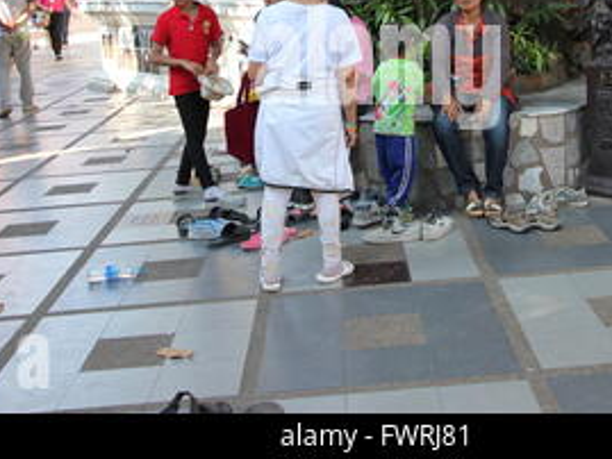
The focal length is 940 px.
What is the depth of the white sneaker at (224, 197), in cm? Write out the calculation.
Opposite edges: (202, 196), (246, 198)
Physical size across the view ≈ 29.7 cm
Size in pixels = √((246 - 202)² + (198 - 196)²) = 44 px
Depth = focal length × physical size / size in pixels = 940 × 29.7 / 44 = 634.5 cm
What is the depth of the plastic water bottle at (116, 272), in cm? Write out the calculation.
Opposite edges: (88, 276), (139, 270)
Physical size across the view ≈ 27.0 cm
Size in pixels = √((139 - 88)² + (276 - 270)²) = 51 px
Depth = focal length × physical size / size in pixels = 940 × 27.0 / 51 = 497.6 cm
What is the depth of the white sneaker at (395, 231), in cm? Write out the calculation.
Opposite edges: (363, 236), (421, 233)
Physical size across the view ≈ 32.6 cm
Size in pixels = √((421 - 363)² + (236 - 233)²) = 58 px
Depth = focal length × physical size / size in pixels = 940 × 32.6 / 58 = 528.3 cm
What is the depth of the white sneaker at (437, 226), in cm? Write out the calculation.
Opposite edges: (420, 226), (453, 226)
Physical size across the view ≈ 18.9 cm
Size in pixels = 453 - 420 = 33 px
Depth = focal length × physical size / size in pixels = 940 × 18.9 / 33 = 538.4 cm
